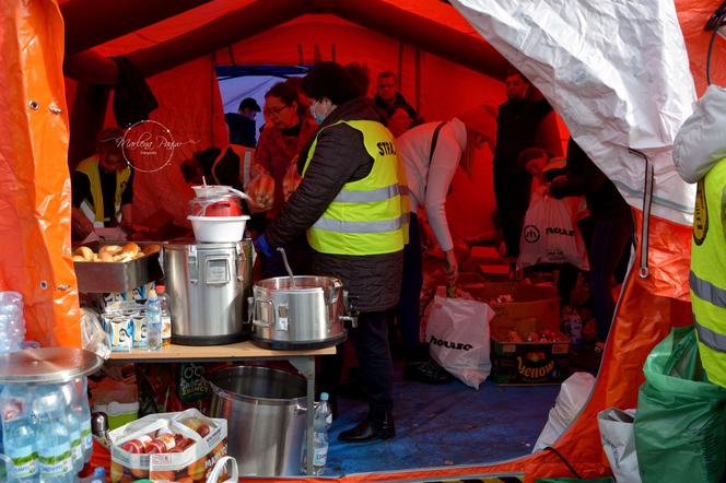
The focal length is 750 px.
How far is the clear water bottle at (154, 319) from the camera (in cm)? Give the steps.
Edge pixels: (152, 290), (155, 349)
Actual size ~ 23.5 cm
Size in the image = sqrt((155 - 152)**2 + (349 - 290)**2) = 59 px
Distance = focal length * actual size / size in the image = 750 * 23.5 / 59 = 298.7 cm
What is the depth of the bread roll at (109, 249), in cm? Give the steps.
Edge pixels: (99, 249), (122, 249)
Actual size ~ 9.3 cm
Size in the image = 122 - 99 = 23 px
Distance = focal length * actual size / size in the image = 750 * 9.3 / 23 = 303.3 cm
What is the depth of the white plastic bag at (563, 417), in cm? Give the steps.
Edge pixels: (580, 371), (544, 449)
Actual size ~ 38.6 cm
Size in the image = sqrt((580 - 544)**2 + (449 - 371)**2) = 86 px
Distance = focal length * actual size / size in the image = 750 * 38.6 / 86 = 336.6 cm
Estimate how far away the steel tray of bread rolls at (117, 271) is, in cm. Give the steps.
Edge pixels: (74, 268), (160, 266)
Actual size ~ 33.4 cm
Size in the image = sqrt((160 - 74)**2 + (268 - 266)**2) = 86 px
Distance = focal length * actual size / size in the image = 750 * 33.4 / 86 = 291.3 cm
